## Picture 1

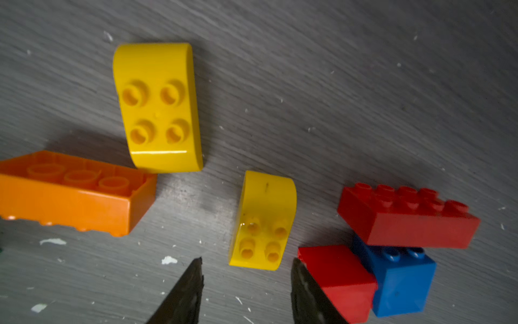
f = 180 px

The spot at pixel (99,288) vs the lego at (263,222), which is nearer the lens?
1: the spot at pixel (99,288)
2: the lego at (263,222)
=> 2
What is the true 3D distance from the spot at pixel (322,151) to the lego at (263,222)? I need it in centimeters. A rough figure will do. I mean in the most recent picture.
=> 6 centimeters
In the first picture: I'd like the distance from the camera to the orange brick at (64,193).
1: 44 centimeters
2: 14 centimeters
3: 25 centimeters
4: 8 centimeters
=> 4
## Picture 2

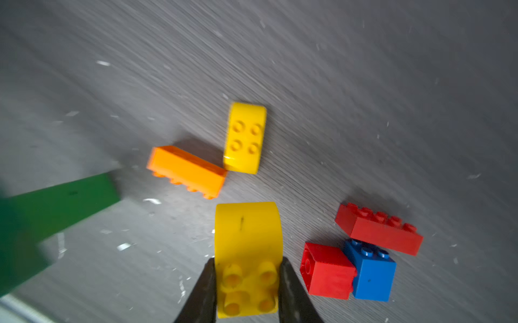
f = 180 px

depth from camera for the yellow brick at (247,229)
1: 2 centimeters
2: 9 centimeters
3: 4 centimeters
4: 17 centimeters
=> 2
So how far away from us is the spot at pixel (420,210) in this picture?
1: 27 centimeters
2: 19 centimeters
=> 2
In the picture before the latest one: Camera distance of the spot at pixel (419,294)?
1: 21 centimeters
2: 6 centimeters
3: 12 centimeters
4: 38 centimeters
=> 3
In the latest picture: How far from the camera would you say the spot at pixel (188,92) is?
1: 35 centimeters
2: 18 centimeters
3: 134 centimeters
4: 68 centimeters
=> 2
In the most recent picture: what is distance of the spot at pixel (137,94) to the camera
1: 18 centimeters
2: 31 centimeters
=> 1
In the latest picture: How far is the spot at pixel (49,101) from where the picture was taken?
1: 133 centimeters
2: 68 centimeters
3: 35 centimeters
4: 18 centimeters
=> 4
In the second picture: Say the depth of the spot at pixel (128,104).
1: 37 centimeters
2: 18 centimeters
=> 2
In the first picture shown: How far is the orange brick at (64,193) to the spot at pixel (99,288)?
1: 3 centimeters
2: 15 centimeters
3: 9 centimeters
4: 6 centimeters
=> 3
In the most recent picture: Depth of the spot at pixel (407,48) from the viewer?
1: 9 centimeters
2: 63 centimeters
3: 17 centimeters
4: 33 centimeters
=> 3
